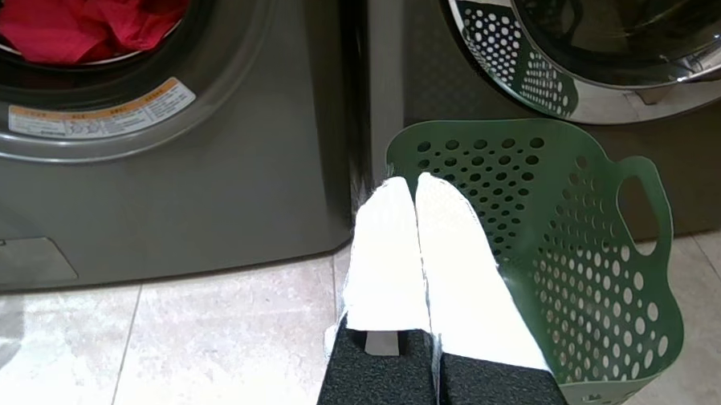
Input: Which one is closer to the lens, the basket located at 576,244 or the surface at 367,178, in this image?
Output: the basket located at 576,244
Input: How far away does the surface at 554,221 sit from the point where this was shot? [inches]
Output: 29.7 inches
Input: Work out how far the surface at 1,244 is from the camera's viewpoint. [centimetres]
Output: 78.5 centimetres
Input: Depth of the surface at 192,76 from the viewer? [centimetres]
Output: 66.4 centimetres
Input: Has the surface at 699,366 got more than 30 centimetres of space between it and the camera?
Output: yep
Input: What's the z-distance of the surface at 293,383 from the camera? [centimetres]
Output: 76.2 centimetres
